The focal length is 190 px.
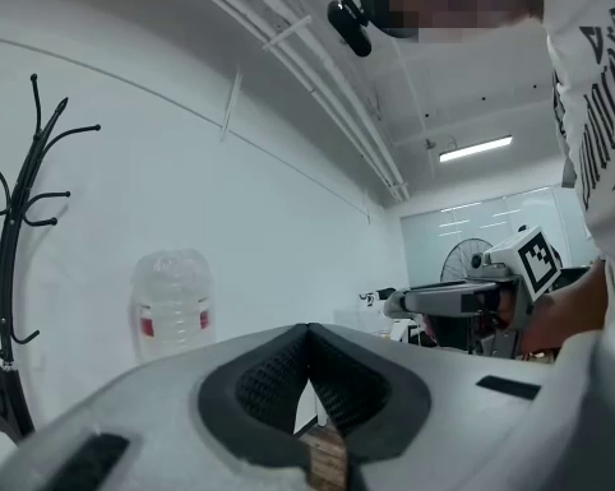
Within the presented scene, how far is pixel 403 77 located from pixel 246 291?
2.865 metres

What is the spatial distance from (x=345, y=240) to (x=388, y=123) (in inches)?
80.60

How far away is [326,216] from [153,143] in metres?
1.456

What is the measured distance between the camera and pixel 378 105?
2.129 m

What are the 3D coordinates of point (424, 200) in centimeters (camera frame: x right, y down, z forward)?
(217.0, -80.5, 320.1)

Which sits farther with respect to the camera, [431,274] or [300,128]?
[431,274]

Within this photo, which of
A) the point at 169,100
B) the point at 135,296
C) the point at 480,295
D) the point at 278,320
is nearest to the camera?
the point at 480,295

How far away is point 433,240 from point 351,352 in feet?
12.374

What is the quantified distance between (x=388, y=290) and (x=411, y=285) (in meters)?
1.282

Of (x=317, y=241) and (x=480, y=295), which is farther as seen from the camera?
(x=317, y=241)

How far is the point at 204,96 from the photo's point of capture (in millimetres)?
891

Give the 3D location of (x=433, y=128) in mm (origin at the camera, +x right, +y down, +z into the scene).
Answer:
(2036, -1858, 2456)

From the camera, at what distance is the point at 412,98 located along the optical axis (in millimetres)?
2017

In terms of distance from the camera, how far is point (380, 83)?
6.151 feet

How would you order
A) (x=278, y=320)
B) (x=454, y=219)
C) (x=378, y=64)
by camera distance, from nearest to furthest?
(x=278, y=320) < (x=378, y=64) < (x=454, y=219)

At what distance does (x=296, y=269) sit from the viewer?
1400 millimetres

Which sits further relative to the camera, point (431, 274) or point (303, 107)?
point (431, 274)

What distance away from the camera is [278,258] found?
1.273 m

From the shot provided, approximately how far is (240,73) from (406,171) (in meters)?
3.320

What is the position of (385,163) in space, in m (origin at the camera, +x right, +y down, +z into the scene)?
(1.054, -1.082, 2.336)

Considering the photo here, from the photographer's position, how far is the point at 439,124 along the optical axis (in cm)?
237.2

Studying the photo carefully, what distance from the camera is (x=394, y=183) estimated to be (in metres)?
2.764

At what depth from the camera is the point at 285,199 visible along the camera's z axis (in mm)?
1386
